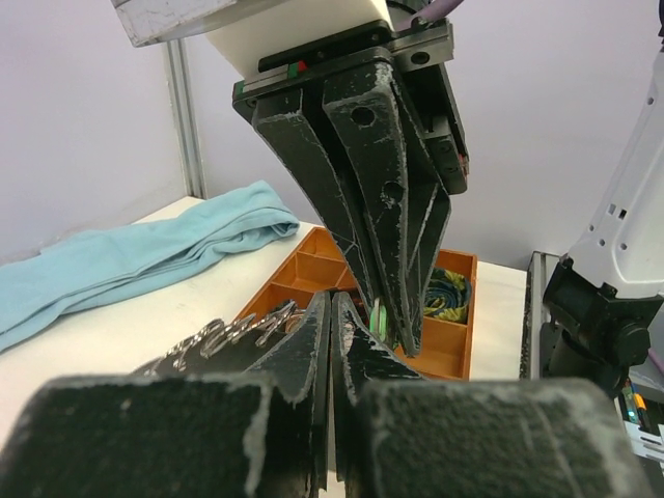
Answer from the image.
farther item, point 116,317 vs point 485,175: Point 485,175.
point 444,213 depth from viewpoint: 19.8 centimetres.
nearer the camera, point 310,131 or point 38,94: Point 310,131.
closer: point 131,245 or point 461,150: Point 461,150.
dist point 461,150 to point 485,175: 53.8 centimetres.
